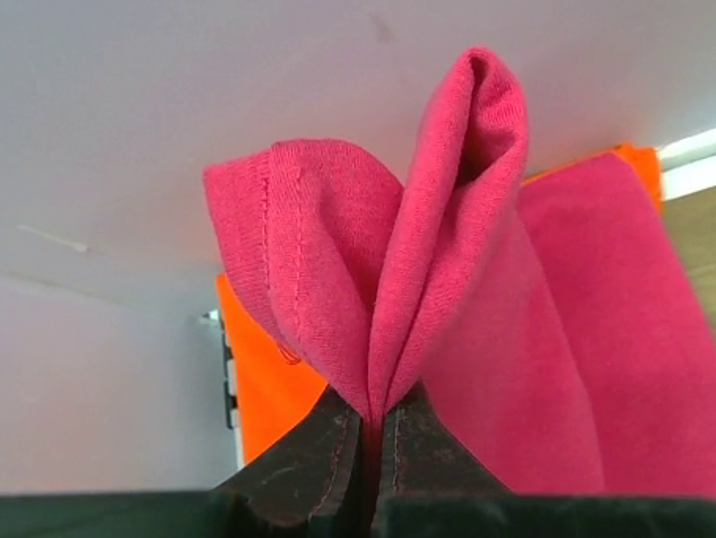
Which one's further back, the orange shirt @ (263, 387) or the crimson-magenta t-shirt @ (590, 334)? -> Probably the orange shirt.
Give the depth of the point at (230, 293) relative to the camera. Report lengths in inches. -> 12.8 inches, roughly.
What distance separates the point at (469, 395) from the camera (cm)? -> The depth is 17.7 centimeters.
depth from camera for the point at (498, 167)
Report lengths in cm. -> It's roughly 12.7 centimeters from the lens.
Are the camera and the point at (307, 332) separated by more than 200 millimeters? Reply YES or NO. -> NO
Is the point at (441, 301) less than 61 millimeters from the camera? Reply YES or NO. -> NO
